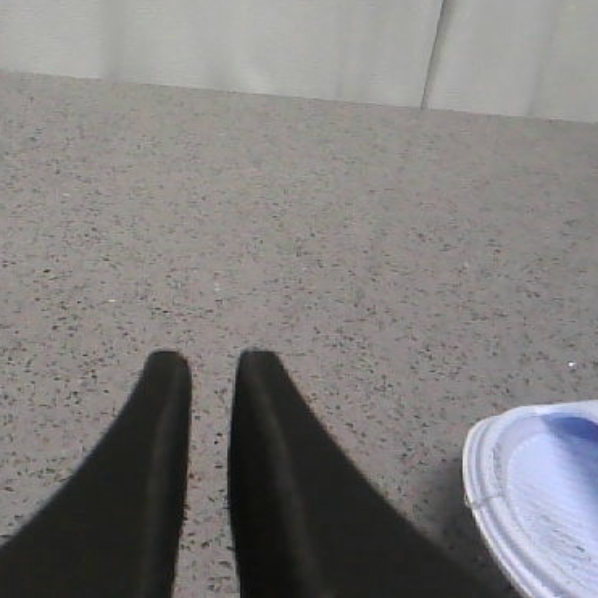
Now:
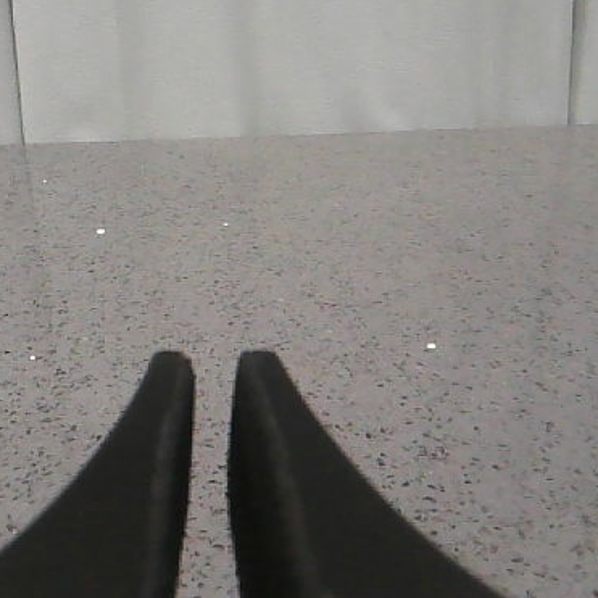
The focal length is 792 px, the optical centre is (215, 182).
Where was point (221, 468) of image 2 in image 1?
[18, 519]
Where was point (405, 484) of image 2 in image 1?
[204, 544]
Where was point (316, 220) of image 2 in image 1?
[163, 198]
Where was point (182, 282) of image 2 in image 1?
[9, 268]
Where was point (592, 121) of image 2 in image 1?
[443, 106]
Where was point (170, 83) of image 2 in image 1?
[25, 12]
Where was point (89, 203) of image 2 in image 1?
out of view
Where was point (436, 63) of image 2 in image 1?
[306, 32]
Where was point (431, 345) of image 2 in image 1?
hidden
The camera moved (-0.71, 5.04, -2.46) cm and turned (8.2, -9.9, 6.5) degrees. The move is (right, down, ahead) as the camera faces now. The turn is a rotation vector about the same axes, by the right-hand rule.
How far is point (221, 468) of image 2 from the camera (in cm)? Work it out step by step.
Same point in image 1: (18, 519)
Lens distortion: small
With the camera's turn undone = (18, 519) rotated by (-8.2, 9.9, -6.5) degrees = (197, 666)
Parallax in y = 666 - 468 = 198 px
Pixels from centre = 666 - 182 = 484 px
Depth = (focal length · move down - pixels from centre · move ahead) / parallax = (792 · 5.04 - 484 · (-2.46)) / 198 = (3991.68 - (-1190.64)) / 198 = 5182.32 / 198 = 26.2 cm
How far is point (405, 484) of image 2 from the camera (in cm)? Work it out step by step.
Same point in image 1: (204, 544)
Lens distortion: small
With the camera's turn undone = (204, 544) rotated by (-8.2, 9.9, -6.5) degrees = (399, 691)
Parallax in y = 691 - 484 = 207 px
Pixels from centre = 691 - 182 = 509 px
Depth = (focal length · move down - pixels from centre · move ahead) / parallax = (792 · 5.04 - 509 · (-2.46)) / 207 = (3991.68 - (-1252.14)) / 207 = 5243.82 / 207 = 25.3 cm
